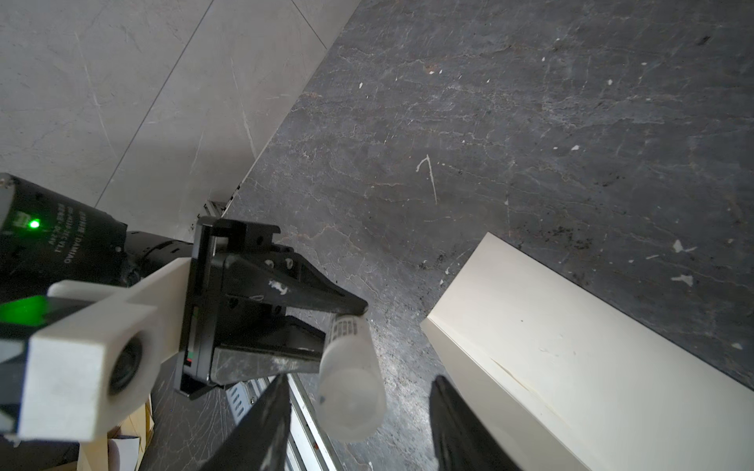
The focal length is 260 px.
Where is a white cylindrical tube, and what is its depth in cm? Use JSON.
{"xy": [349, 406], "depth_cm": 9.4}
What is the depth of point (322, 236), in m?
0.414
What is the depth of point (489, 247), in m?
0.280
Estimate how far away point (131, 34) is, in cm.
43.6
